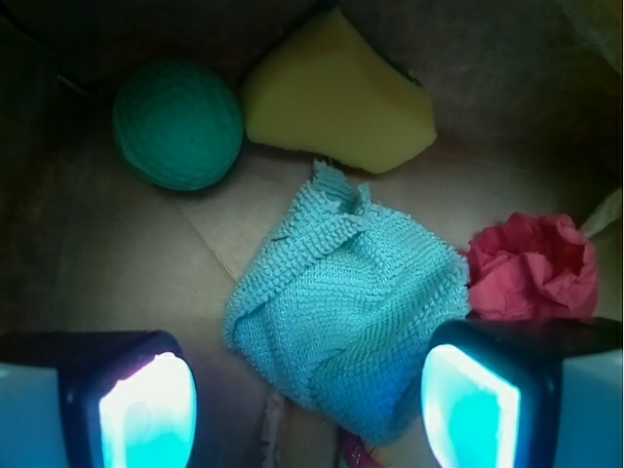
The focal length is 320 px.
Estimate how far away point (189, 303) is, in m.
0.117
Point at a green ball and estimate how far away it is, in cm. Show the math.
Position in the image: (176, 125)
Edge pixels: (124, 83), (232, 164)
Apparent span = √((232 - 124)² + (164 - 83)²) = 135 px
Actual span ≈ 4.0 cm
Distance = focal length · actual span / apparent span = 320 · 4.0 / 135 = 9.5 cm
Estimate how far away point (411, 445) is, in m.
0.118
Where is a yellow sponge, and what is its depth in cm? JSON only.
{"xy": [336, 97], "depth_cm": 10.4}
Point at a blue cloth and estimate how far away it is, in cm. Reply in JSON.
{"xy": [346, 306], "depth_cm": 9.9}
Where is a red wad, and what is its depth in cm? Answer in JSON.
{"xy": [534, 268], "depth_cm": 8.5}
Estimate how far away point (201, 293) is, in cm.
11.8
